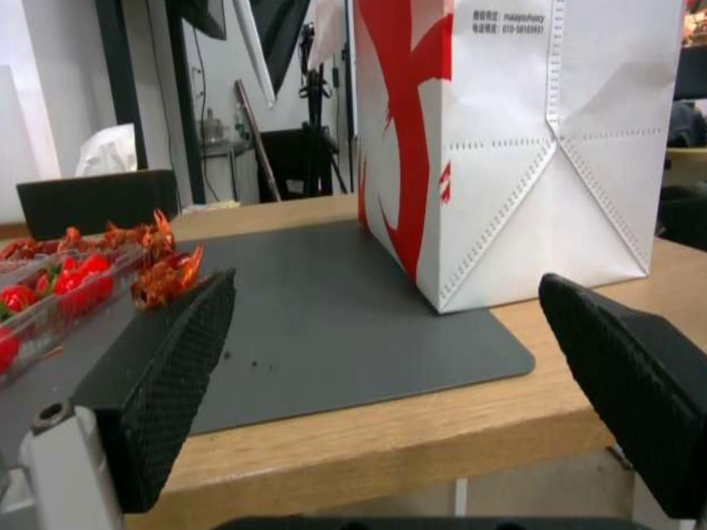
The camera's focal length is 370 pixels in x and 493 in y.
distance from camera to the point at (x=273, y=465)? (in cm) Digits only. 17.2
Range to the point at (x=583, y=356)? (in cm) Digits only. 10.1
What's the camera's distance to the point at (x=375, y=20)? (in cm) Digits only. 34.2
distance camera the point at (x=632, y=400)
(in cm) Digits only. 8.3
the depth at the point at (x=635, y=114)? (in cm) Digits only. 28.0
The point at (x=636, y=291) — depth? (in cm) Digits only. 29.0
